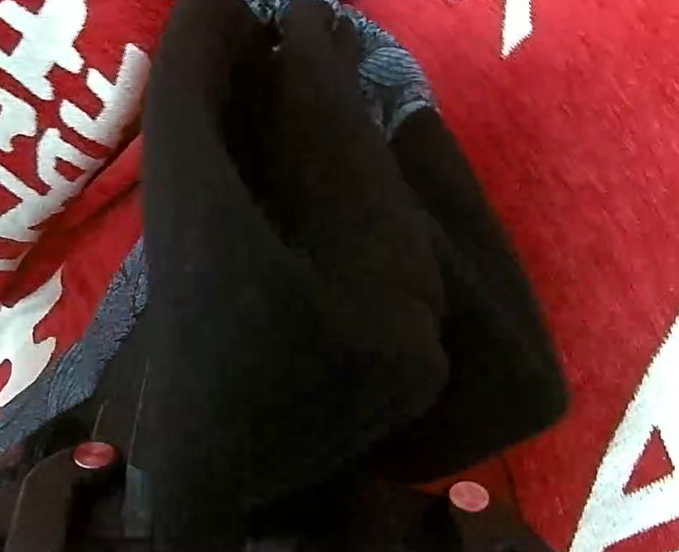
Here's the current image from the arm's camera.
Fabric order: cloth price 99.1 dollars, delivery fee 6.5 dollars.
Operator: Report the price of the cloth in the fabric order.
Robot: The cloth price is 99.1 dollars.
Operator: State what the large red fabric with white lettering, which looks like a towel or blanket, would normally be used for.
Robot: It would normally be used for drying off or covering something.
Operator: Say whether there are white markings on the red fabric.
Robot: Yes, there are.
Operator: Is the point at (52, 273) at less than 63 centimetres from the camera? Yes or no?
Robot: Yes.
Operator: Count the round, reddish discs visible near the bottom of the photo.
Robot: Two discs.
